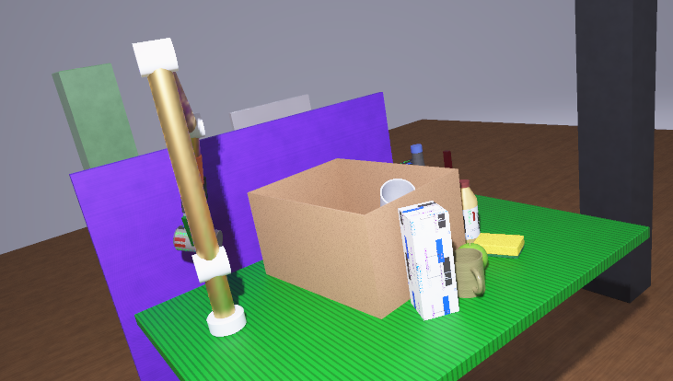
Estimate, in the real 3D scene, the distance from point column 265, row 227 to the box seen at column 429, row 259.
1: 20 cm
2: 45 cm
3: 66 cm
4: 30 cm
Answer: 2
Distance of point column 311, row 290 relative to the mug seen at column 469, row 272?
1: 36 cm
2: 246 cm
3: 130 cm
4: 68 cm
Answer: 1
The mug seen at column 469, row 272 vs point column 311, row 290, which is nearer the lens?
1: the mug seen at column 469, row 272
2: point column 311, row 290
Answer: 1
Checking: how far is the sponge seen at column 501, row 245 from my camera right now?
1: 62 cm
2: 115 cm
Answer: 2
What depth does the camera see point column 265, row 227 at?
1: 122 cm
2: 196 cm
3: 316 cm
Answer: 1
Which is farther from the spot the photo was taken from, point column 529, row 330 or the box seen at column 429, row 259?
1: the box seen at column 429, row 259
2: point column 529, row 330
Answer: 2
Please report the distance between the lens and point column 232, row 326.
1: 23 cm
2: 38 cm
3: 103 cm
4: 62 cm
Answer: 3
